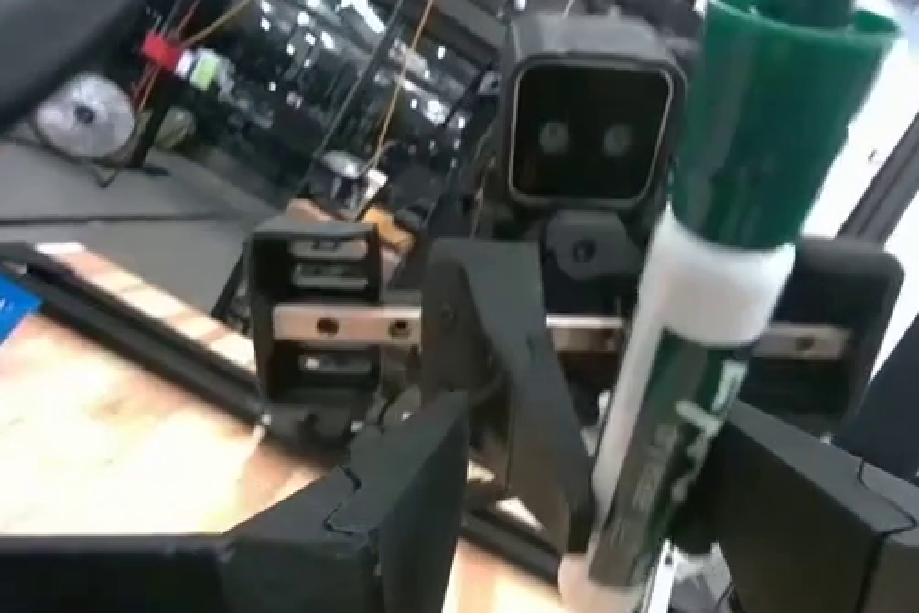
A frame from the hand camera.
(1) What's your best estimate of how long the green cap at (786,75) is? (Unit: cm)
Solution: The estimated length of the green cap at (786,75) is 2.4 centimetres.
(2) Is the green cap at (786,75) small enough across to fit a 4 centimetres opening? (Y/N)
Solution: Y
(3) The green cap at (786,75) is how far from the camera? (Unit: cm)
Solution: The scene depth at the green cap at (786,75) is 5.6 centimetres.
